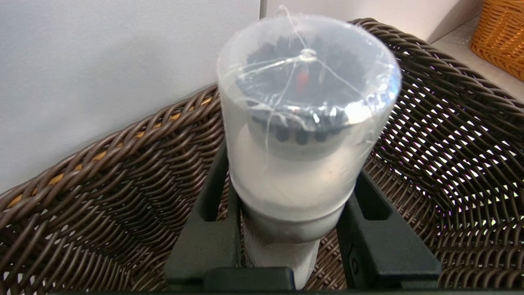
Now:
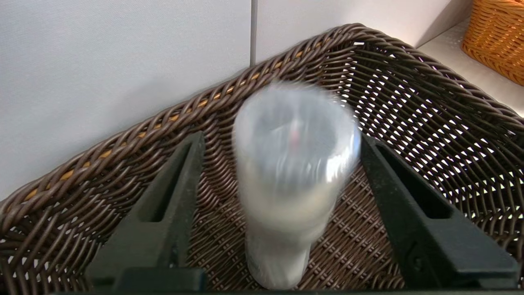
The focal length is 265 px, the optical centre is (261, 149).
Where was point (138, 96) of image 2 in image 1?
[137, 92]
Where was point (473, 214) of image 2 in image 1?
[493, 221]
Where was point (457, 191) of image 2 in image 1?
[473, 196]
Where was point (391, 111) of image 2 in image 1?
[403, 111]
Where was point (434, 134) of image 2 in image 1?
[450, 136]
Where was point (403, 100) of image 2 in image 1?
[417, 100]
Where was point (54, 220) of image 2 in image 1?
[41, 229]
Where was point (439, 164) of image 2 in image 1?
[454, 167]
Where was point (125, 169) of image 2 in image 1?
[121, 172]
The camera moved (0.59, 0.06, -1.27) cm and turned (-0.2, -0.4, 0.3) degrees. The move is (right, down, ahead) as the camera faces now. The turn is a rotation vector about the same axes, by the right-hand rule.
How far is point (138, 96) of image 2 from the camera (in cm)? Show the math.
Match in image 1: (137, 92)
Lens distortion: small
Corrected for the turn = (137, 92) rotated by (0.2, 0.4, -0.3) degrees = (139, 92)
Disparity in y = 92 - 96 = -4 px, too small to triangulate
Estimated depth: about 14.4 cm
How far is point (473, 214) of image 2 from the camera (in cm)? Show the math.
Match in image 1: (493, 221)
Lens distortion: small
Corrected for the turn = (493, 221) rotated by (0.2, 0.4, -0.3) degrees = (496, 219)
Disparity in x = 496 - 473 = 23 px
Pixels from centre = 496 - 261 = 235 px
Depth = (focal length * move right - pixels from centre * move ahead) / disparity = (265 * 0.59 - 235 * (-1.27)) / 23 = (156.35 - (-298.45)) / 23 = 454.8 / 23 = 19.8 cm
